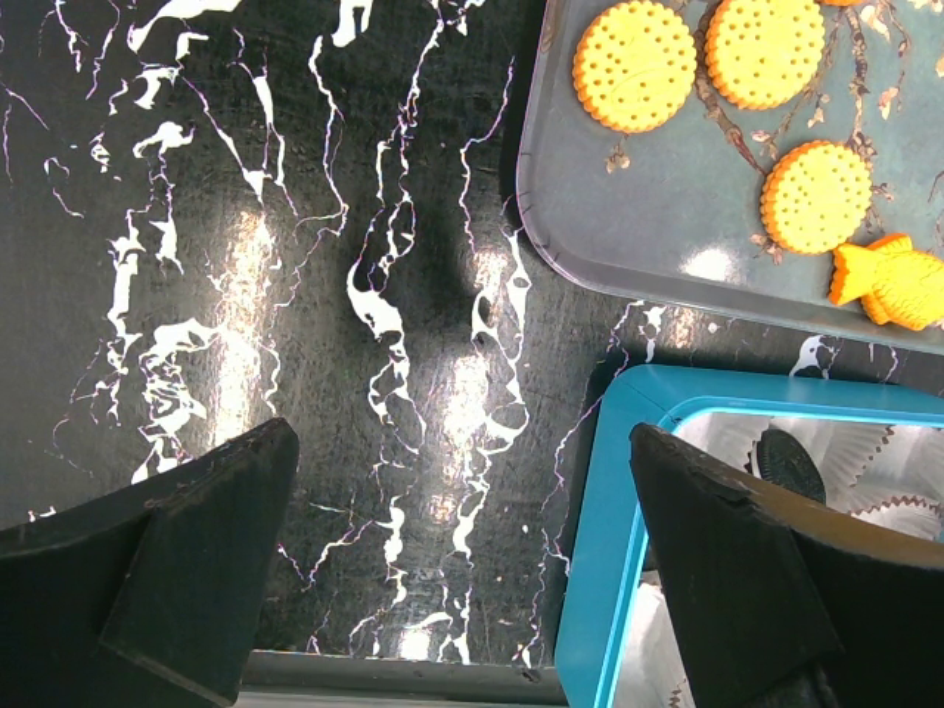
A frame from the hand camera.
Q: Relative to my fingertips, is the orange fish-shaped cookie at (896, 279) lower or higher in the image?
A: Higher.
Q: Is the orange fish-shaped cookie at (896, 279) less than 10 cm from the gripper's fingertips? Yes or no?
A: No.
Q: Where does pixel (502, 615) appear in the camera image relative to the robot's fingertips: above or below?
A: Below.
